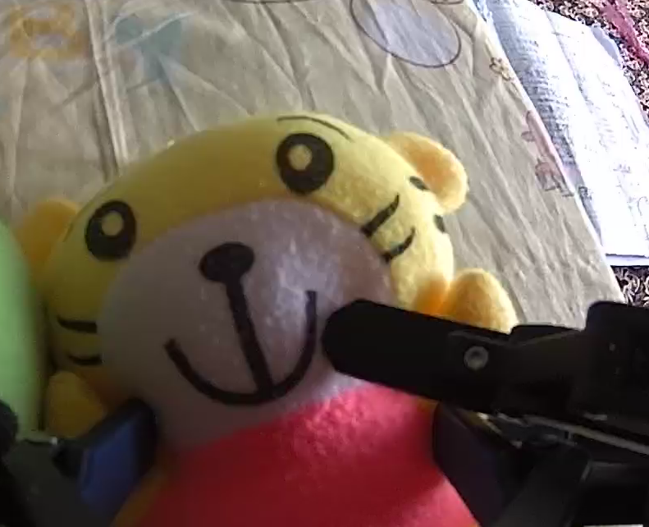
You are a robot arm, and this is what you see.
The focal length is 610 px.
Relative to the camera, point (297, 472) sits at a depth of 12.1 centimeters.
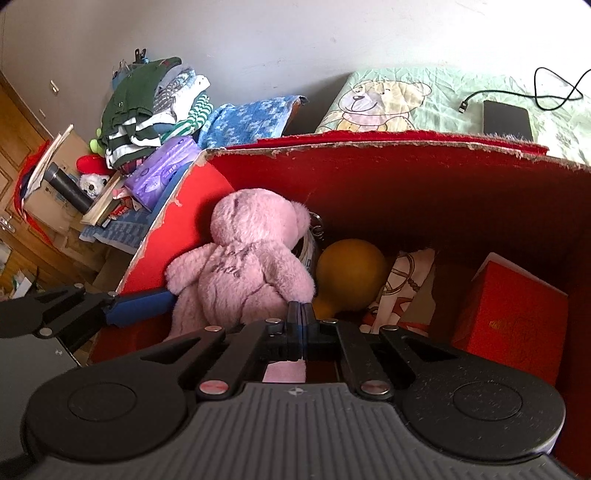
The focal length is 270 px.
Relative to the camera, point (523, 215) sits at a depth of 12.4 centimeters.
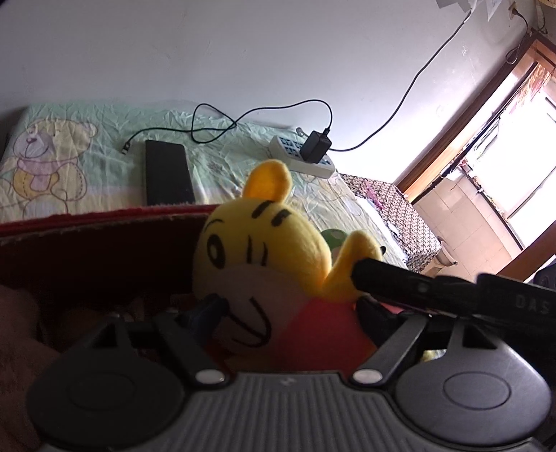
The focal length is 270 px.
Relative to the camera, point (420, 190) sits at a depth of 160.8 centimeters.
